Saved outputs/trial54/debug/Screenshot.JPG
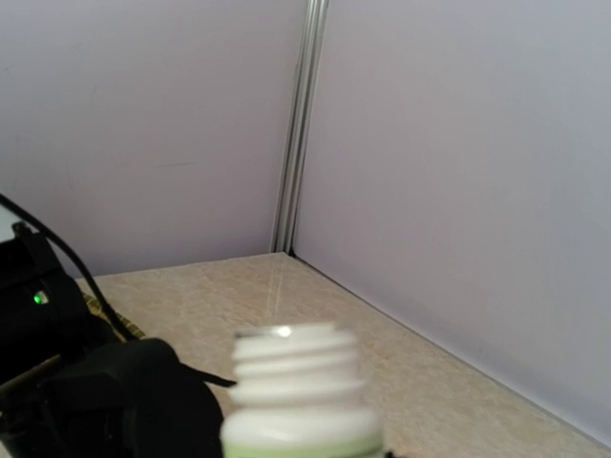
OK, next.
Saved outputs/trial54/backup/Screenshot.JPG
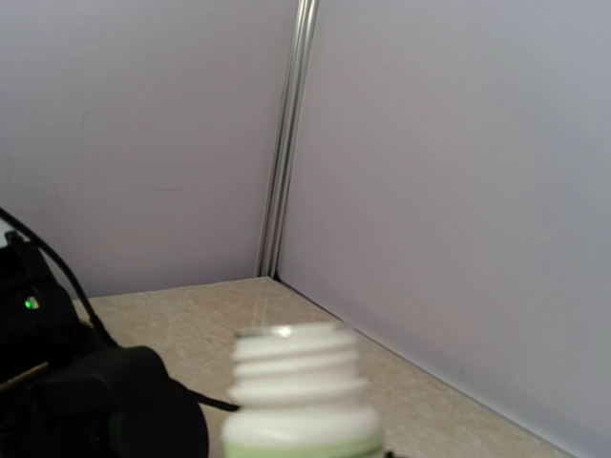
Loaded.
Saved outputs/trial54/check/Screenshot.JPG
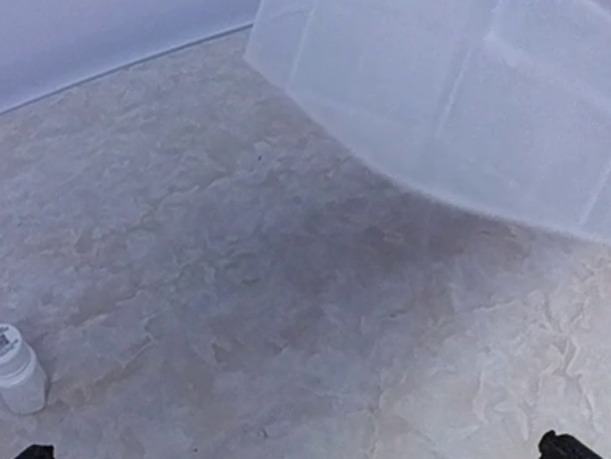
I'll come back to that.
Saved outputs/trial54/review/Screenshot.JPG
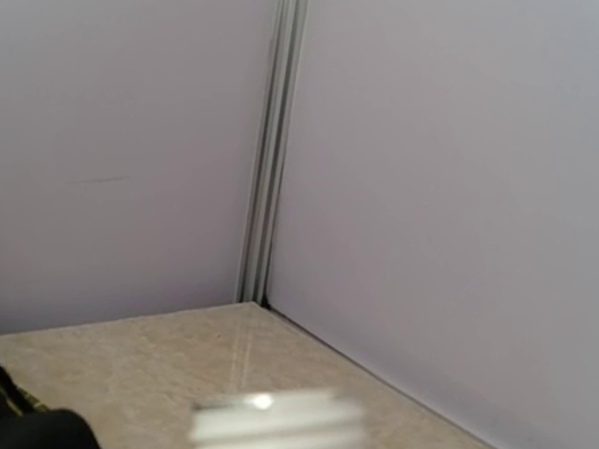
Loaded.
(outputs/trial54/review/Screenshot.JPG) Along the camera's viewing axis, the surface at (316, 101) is 94.7 cm out.
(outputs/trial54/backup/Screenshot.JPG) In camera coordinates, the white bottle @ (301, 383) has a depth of 8.3 cm.
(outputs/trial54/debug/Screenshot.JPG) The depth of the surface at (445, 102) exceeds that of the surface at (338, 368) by 64.1 cm.
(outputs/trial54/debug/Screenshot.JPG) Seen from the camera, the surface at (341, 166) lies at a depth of 91.5 cm.
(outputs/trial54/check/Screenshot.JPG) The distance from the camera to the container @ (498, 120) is 4.5 cm.
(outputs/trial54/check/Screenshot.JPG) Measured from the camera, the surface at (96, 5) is 52.7 cm away.
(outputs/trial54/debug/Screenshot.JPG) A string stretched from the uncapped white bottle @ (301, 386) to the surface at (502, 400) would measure 62.8 cm.
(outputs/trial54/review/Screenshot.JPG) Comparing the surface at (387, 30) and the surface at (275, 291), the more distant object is the surface at (275, 291).
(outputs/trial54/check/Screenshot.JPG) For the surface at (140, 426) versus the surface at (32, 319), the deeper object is the surface at (32, 319).
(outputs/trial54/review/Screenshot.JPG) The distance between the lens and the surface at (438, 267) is 79.2 cm.
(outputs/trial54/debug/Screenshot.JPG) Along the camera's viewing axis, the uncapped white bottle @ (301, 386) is 7.5 cm out.
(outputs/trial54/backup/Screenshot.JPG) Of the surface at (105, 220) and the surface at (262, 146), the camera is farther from the surface at (262, 146).
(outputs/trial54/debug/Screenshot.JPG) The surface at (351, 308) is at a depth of 81.2 cm.
